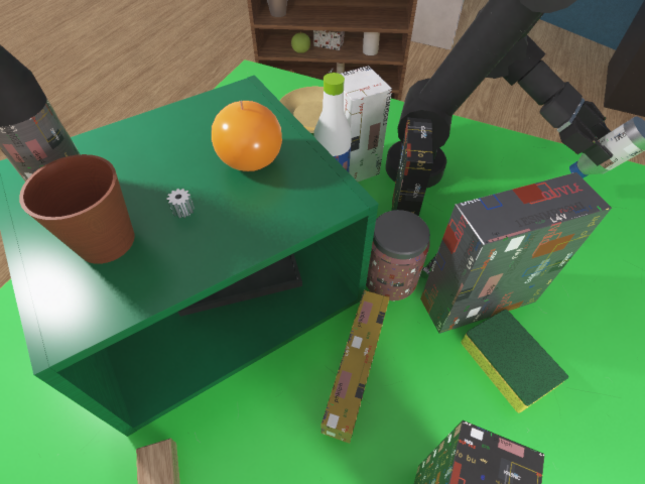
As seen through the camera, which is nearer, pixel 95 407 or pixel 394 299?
pixel 95 407

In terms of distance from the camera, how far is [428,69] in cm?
248.7

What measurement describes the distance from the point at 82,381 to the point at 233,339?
20.6cm

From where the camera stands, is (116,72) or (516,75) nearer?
(516,75)

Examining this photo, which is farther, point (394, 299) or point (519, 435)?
point (394, 299)

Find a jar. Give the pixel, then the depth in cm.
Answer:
(397, 254), 55.3 cm

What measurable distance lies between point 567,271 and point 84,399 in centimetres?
68.8

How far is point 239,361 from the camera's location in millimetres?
577

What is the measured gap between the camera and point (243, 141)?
1.489 feet

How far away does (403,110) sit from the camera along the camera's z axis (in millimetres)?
702

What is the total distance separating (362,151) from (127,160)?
0.385 m

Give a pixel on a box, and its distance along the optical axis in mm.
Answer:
(414, 165), 579 mm

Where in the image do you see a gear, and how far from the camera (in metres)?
(180, 203), 0.449 metres

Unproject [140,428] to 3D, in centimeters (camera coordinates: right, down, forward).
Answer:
(-22.9, 23.4, 53.6)

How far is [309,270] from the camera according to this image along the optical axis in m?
0.666

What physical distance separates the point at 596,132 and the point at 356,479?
2.131 ft

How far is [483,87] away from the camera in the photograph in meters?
2.377

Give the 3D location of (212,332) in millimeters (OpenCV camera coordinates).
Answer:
(-156, 128, 603)

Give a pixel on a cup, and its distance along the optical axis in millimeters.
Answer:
(74, 194), 423 millimeters

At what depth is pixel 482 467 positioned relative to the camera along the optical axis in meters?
0.329

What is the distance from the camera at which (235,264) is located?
0.428m
